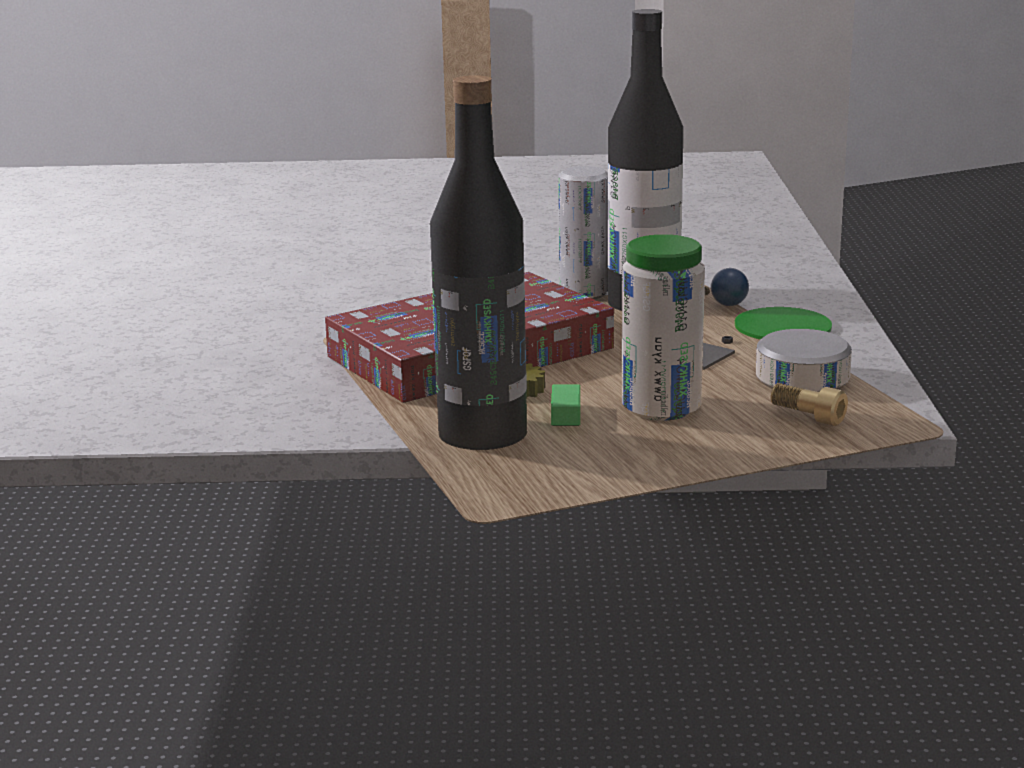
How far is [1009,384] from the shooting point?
10.747 feet

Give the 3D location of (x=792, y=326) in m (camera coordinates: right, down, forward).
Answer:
(0.279, -0.057, 1.558)

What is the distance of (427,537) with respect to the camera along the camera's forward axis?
105.57 inches

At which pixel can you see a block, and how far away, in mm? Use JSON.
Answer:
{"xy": [566, 405], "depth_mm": 1339}

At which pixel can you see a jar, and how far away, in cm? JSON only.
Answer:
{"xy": [662, 326], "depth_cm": 131.5}

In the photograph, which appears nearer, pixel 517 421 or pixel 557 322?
pixel 517 421

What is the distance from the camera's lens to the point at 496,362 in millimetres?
1277

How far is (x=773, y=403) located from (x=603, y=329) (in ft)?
0.70

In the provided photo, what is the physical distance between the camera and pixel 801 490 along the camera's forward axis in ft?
9.26

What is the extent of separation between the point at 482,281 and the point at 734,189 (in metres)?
0.91

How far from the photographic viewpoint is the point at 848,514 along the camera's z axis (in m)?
2.73

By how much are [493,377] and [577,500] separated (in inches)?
5.33

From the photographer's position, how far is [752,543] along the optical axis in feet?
8.65

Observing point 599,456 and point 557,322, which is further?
point 557,322

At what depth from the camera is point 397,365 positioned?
139.4 cm

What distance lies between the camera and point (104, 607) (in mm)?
2480

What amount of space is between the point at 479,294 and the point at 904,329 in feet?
8.29

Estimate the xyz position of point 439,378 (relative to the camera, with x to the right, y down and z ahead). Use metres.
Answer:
(-0.060, -0.005, 1.302)

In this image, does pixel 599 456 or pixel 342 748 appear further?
pixel 342 748
